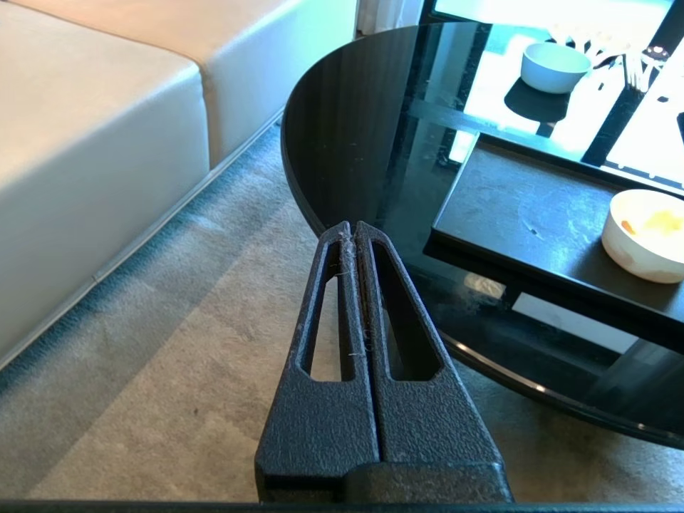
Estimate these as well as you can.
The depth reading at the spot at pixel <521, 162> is 26.7 inches.
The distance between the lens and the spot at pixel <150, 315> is 38.0 inches.
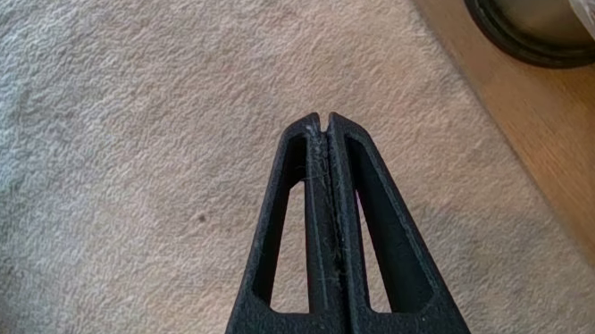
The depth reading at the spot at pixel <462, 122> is 26.7 inches.
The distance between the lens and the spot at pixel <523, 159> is 26.8 inches.
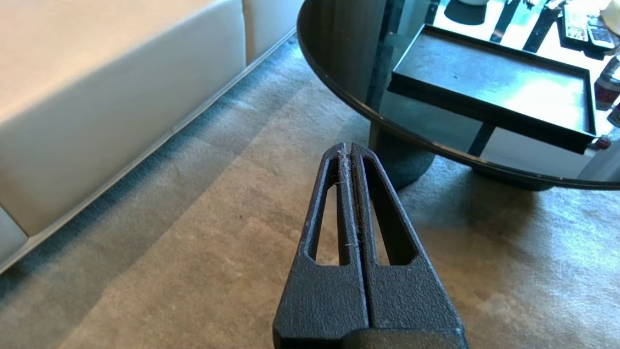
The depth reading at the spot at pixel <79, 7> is 33.5 inches.
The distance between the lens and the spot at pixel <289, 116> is 51.1 inches.
